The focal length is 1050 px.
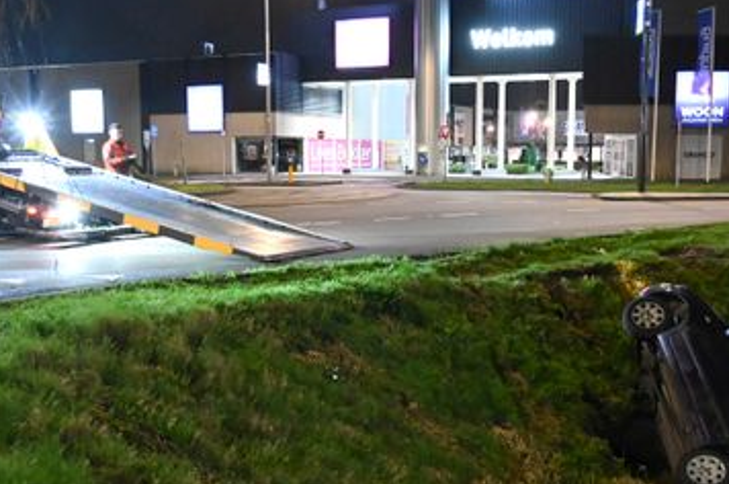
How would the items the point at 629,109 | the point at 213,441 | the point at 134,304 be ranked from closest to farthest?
the point at 213,441
the point at 134,304
the point at 629,109

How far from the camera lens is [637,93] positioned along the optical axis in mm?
51210

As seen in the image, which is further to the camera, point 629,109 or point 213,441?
point 629,109

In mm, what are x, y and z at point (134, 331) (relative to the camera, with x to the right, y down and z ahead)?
(-1703, 664, 7768)

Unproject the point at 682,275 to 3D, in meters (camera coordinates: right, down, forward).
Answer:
(4.23, 0.45, 13.83)

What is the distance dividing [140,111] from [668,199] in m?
43.4

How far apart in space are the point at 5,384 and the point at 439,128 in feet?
159

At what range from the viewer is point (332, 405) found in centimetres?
825

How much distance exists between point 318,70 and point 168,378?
55.4 meters

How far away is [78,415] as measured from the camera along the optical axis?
20.0 feet

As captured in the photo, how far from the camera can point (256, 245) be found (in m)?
14.4

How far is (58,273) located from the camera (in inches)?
535

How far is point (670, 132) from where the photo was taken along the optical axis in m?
52.0

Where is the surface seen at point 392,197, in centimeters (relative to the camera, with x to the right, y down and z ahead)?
(87, -134, 3270)

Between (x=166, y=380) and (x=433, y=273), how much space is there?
536 cm

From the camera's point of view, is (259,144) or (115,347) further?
(259,144)

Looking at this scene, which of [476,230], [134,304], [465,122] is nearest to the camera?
[134,304]

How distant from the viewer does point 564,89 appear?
59249mm

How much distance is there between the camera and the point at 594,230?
1963 cm

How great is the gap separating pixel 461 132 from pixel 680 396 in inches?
2052

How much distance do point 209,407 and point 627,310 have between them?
5334 mm

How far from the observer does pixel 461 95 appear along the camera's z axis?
6210 cm
